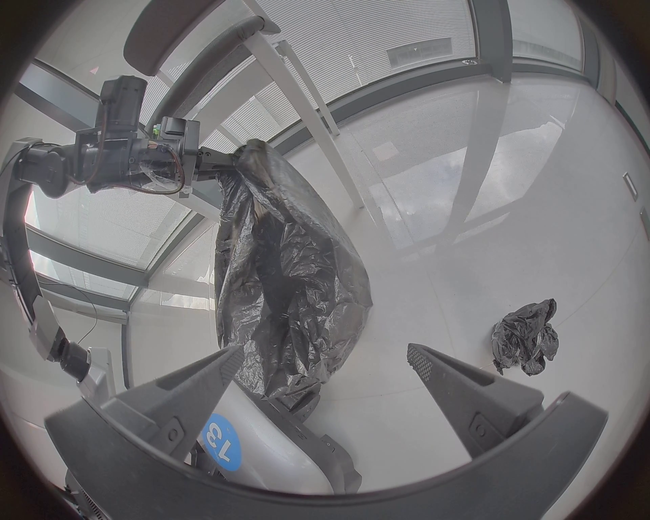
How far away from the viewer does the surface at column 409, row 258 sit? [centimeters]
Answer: Approximately 35.6 cm.
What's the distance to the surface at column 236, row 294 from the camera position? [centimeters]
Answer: Approximately 18.5 cm.
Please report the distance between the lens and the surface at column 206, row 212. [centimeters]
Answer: Approximately 38.0 cm.
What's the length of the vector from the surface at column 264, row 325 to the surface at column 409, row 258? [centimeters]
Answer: Approximately 31.2 cm.
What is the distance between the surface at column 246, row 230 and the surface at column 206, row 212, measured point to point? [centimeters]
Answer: Approximately 29.3 cm.
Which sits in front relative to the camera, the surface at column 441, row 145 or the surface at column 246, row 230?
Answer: The surface at column 246, row 230.
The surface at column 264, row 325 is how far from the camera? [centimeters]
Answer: Approximately 18.7 cm.
